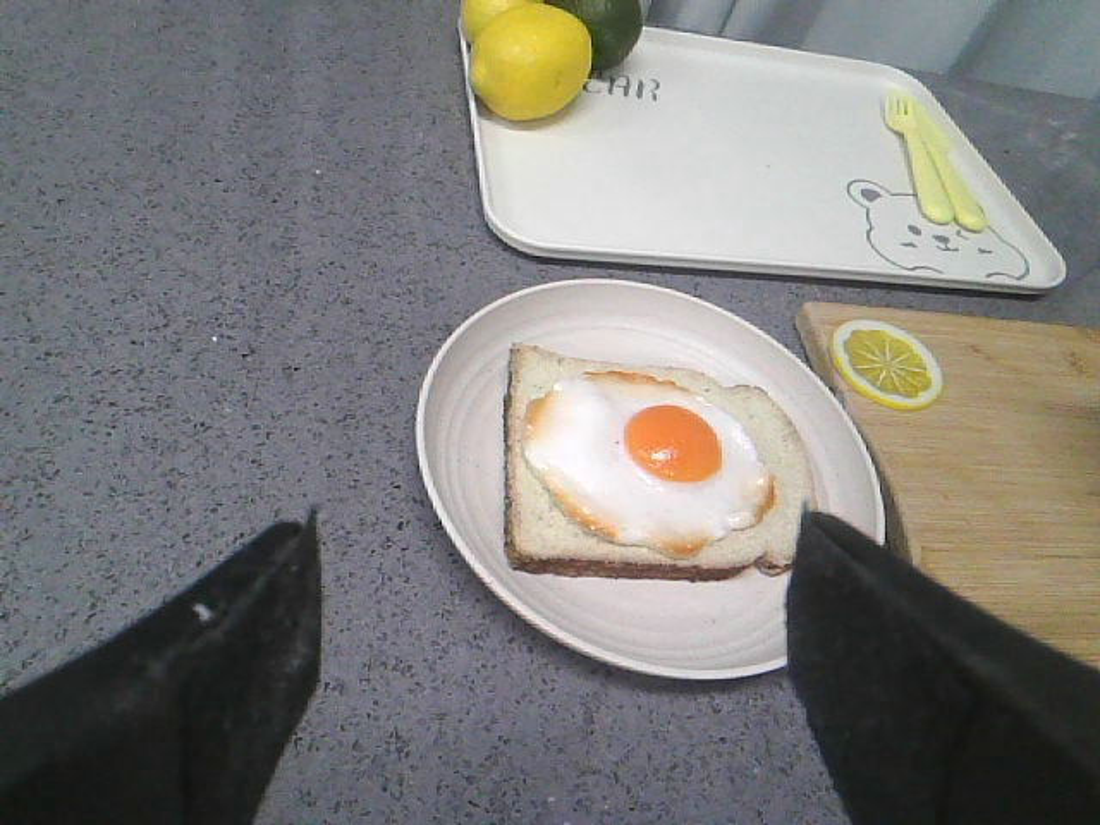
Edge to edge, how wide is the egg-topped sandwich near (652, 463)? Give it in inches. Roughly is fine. 5 in
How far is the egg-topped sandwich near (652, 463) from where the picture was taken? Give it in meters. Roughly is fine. 0.34 m
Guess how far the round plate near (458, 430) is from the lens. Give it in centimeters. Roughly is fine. 36 cm
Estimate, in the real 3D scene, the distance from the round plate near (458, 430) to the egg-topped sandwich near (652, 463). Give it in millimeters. 83 mm
